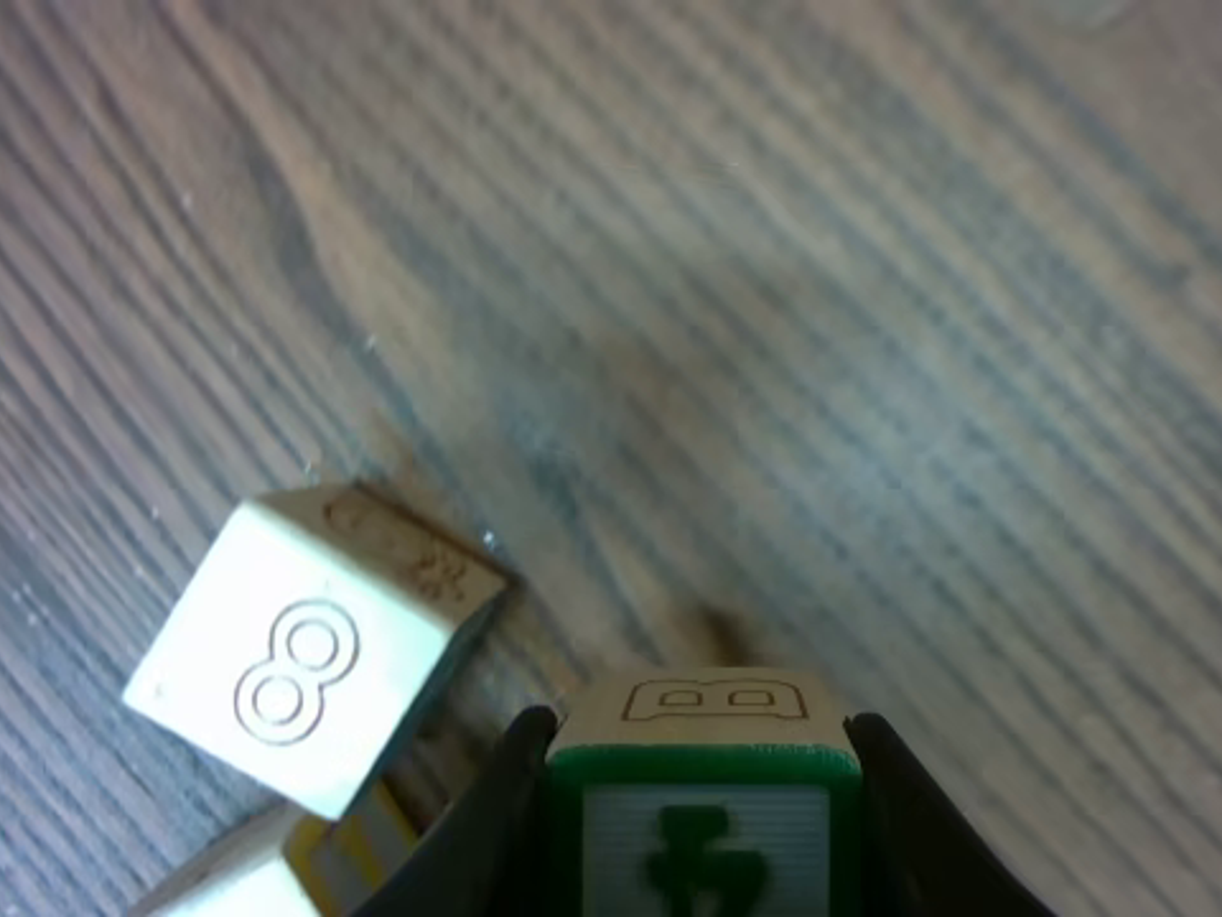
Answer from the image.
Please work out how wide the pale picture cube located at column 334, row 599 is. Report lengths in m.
0.030 m
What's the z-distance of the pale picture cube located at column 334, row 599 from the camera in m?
0.099 m
